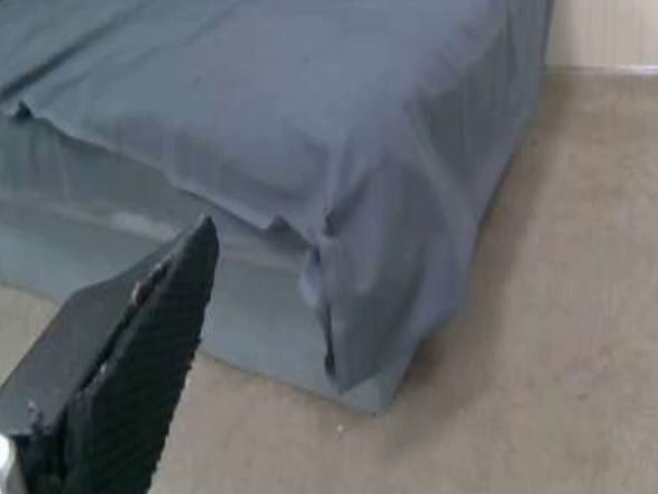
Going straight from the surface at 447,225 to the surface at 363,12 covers 23.3cm.
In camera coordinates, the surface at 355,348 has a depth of 43.3cm.
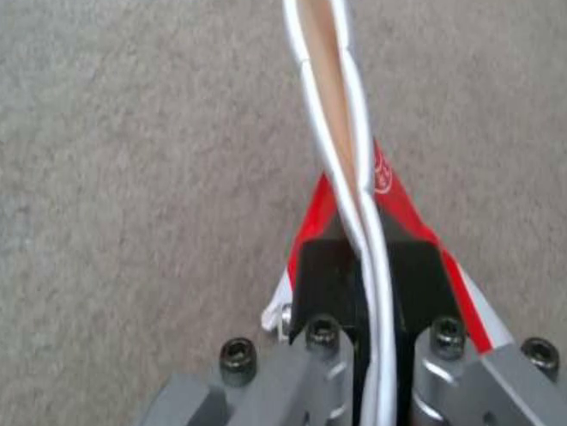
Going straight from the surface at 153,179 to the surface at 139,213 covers 1.3cm.
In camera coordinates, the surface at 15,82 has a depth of 18.3cm.
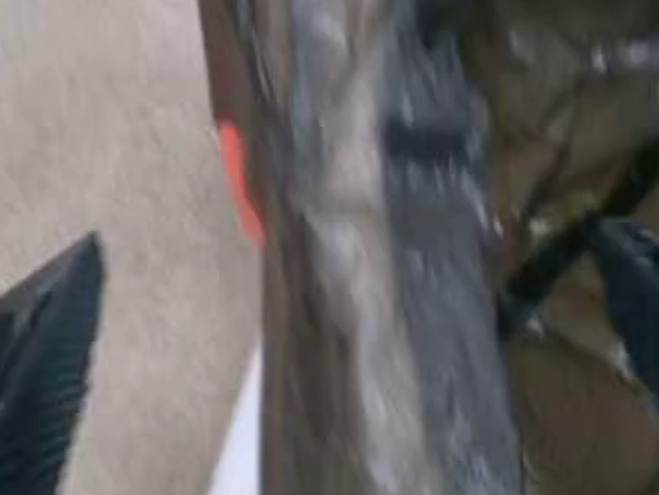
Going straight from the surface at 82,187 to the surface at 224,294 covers 9.0cm.
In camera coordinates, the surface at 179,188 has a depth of 41.8cm.
